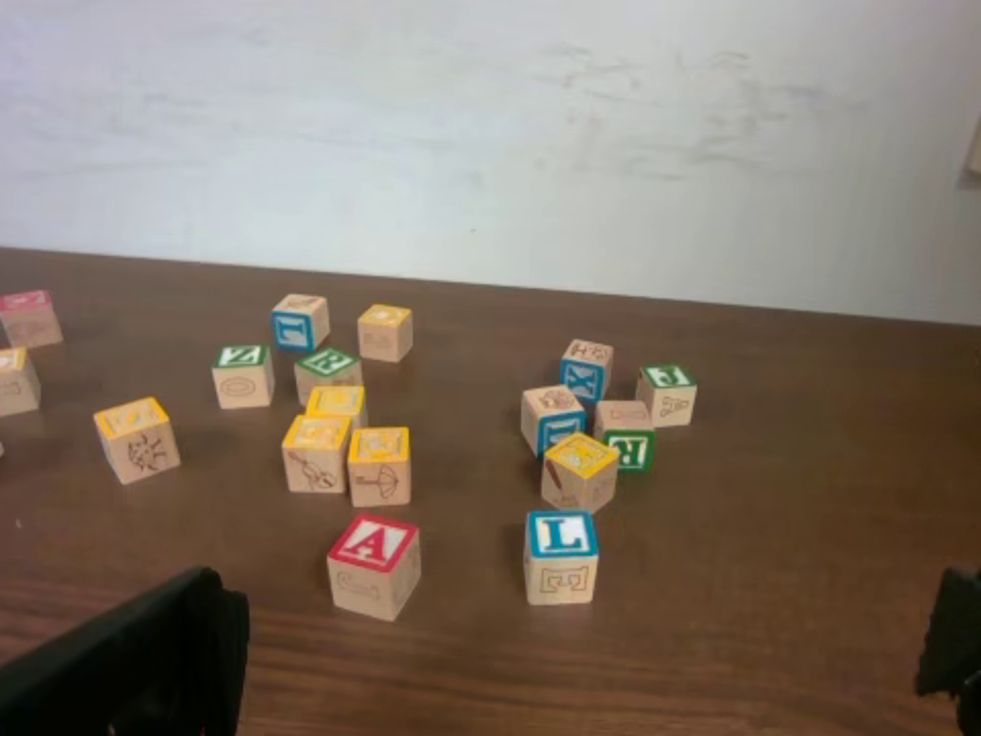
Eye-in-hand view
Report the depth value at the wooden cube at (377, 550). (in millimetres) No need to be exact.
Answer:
286mm
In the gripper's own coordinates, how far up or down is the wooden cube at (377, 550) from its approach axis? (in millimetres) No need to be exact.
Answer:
down: 120mm
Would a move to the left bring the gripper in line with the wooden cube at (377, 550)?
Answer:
yes
